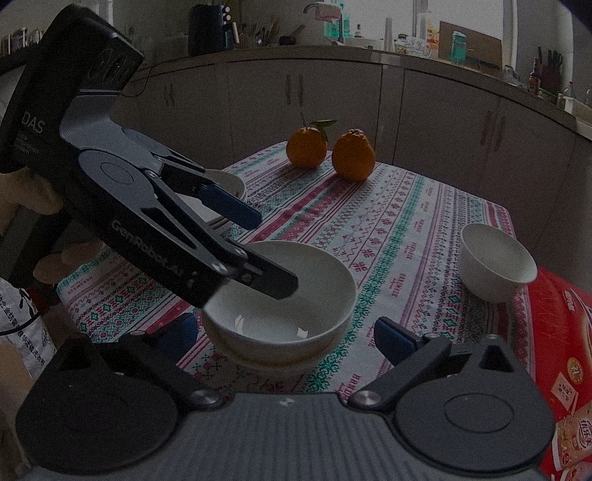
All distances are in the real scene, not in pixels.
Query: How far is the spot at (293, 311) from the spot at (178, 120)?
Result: about 1653 millimetres
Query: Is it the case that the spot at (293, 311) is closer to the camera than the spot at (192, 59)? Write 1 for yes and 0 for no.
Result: 1
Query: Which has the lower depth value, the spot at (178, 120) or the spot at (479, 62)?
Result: the spot at (479, 62)
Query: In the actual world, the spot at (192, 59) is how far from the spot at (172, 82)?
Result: about 236 millimetres
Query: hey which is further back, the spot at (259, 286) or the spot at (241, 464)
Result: the spot at (259, 286)
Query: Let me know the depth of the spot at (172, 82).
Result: about 1288 millimetres
